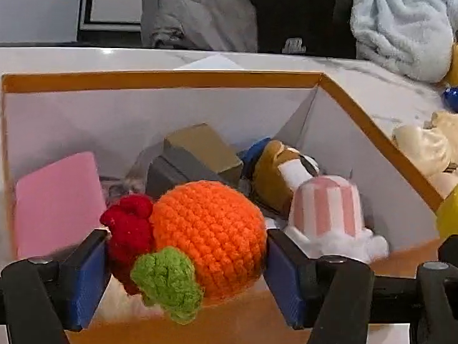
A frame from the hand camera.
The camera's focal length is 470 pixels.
Query: Actual length of the knitted orange at (206, 219), please. Give it in cm. Format: JSON
Result: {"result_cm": 3.8}
